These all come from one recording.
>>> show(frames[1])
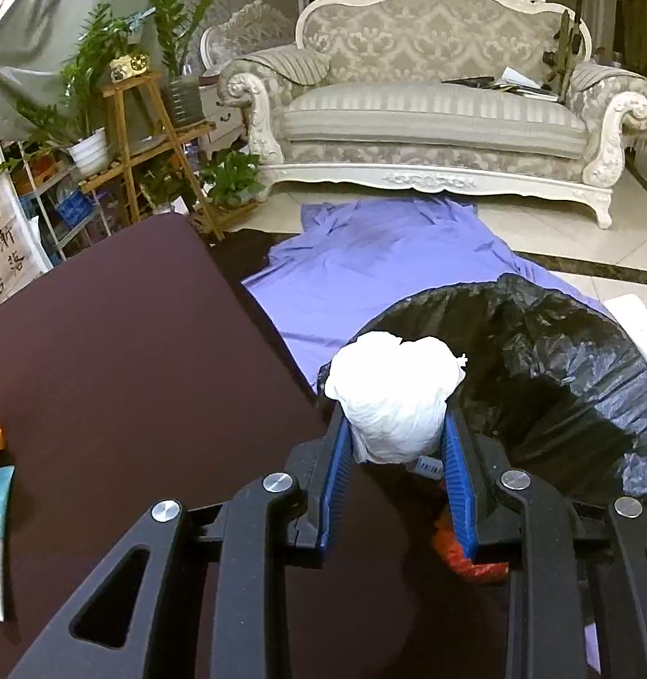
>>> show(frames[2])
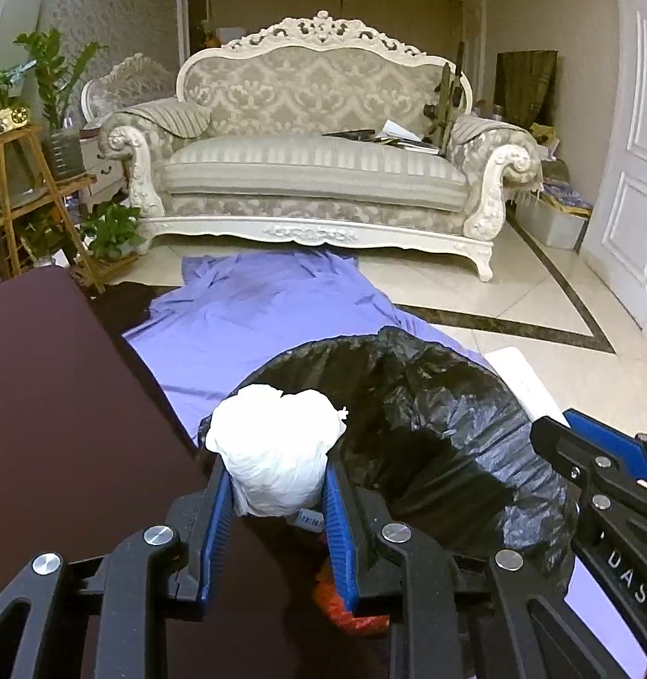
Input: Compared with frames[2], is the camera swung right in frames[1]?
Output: No.
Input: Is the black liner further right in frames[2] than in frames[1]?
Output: No.
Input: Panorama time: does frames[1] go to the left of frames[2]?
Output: Yes.
